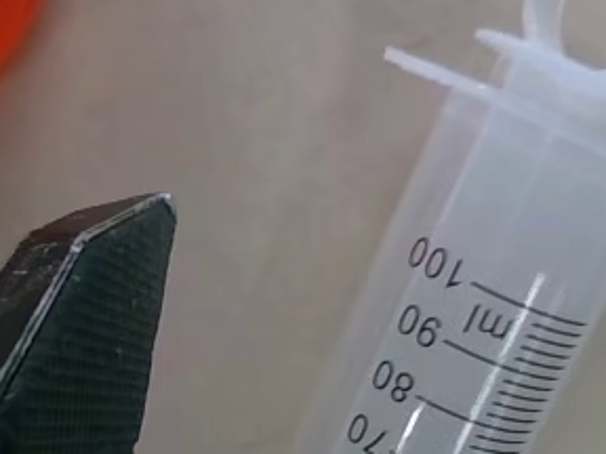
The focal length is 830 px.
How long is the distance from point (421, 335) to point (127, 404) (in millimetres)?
56

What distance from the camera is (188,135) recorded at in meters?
0.152

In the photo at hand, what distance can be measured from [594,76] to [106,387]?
0.272ft

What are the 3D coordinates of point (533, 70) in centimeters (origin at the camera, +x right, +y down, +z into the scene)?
(3.4, -2.3, 12.1)

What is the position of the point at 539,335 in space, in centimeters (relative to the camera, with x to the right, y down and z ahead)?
(3.5, 1.6, 12.3)

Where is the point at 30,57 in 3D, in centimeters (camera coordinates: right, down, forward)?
(-5.0, -3.1, 15.4)

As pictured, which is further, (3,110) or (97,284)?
(3,110)

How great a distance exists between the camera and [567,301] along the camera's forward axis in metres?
0.122

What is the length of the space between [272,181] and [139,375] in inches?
2.60

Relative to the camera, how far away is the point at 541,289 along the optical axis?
0.398 feet

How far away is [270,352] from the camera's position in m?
0.150

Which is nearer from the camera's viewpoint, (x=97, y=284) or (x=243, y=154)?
(x=97, y=284)

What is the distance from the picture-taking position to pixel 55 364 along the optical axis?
70mm

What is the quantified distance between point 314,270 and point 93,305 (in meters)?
0.074

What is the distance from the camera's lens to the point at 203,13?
150 millimetres

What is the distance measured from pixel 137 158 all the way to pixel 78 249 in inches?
3.09

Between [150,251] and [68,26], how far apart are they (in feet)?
0.248

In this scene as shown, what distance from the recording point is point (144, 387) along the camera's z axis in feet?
0.297

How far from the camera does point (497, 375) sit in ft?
0.411

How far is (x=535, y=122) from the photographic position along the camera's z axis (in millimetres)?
119
